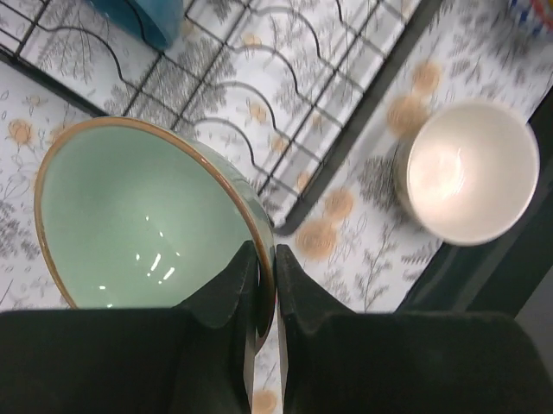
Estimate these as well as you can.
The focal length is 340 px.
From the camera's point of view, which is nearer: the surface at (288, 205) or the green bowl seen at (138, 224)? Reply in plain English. In the comparison between the surface at (288, 205) and the green bowl seen at (138, 224), the closer to the camera is the green bowl seen at (138, 224).
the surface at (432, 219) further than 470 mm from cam nope
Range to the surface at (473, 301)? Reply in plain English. The depth of the surface at (473, 301) is 356 mm.
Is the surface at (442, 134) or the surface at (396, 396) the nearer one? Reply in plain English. From the camera's viewpoint, the closer of the surface at (442, 134) and the surface at (396, 396) is the surface at (396, 396).
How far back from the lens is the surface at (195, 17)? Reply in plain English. The estimated depth of the surface at (195, 17) from the camera is 289 mm.
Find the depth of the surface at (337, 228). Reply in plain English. The surface at (337, 228) appears at a camera distance of 328 mm.
